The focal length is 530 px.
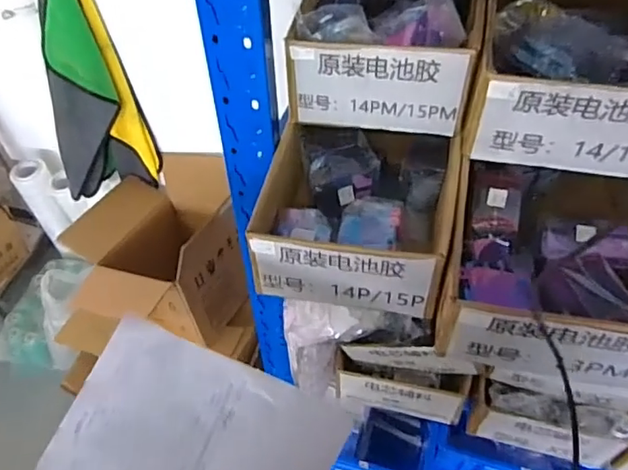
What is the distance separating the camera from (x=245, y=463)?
1.567ft

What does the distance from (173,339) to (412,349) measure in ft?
1.50

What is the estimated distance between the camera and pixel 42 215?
1772 millimetres

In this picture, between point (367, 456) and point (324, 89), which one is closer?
point (324, 89)

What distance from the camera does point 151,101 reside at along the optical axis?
4.953ft

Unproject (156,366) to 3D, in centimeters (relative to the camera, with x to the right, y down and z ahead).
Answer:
(-15.0, 12.5, 48.6)

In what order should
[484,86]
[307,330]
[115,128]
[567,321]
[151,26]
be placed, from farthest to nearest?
[151,26] → [115,128] → [307,330] → [484,86] → [567,321]

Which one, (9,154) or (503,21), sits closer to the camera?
(503,21)

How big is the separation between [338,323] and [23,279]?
1.50m

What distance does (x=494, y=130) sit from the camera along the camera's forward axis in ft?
2.12

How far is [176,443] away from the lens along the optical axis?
17.98 inches

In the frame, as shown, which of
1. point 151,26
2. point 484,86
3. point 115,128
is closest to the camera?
point 484,86

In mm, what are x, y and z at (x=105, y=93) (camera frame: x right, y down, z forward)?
(-457, -304, 1180)

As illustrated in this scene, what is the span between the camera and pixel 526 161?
664 mm

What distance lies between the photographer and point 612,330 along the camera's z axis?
1.707ft

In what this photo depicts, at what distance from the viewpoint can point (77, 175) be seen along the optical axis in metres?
1.30

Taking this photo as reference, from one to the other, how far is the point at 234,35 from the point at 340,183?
231 millimetres

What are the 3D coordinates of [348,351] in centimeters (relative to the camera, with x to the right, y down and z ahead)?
(5.6, 19.8, 88.3)

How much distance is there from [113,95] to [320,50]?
0.71 m

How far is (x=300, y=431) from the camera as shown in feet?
1.69

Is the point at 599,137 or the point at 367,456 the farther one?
the point at 367,456

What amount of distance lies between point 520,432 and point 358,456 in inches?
18.09

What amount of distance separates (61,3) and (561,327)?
105.3cm
